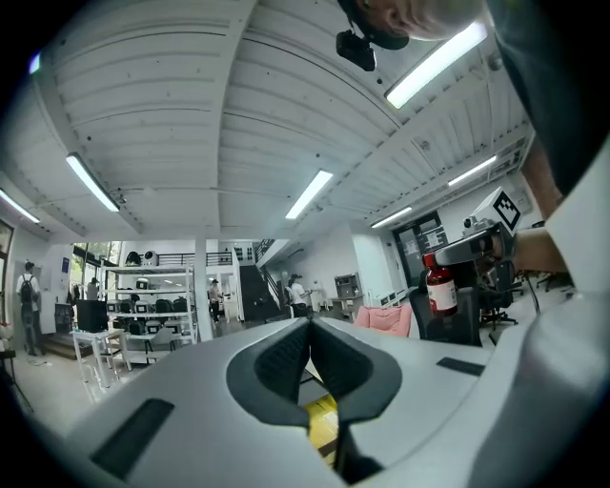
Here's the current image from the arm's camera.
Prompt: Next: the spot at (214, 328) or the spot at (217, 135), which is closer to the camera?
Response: the spot at (217, 135)

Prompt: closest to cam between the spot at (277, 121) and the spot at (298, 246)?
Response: the spot at (277, 121)

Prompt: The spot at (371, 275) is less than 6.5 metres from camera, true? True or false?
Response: true

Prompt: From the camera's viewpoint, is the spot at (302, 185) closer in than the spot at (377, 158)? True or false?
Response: false

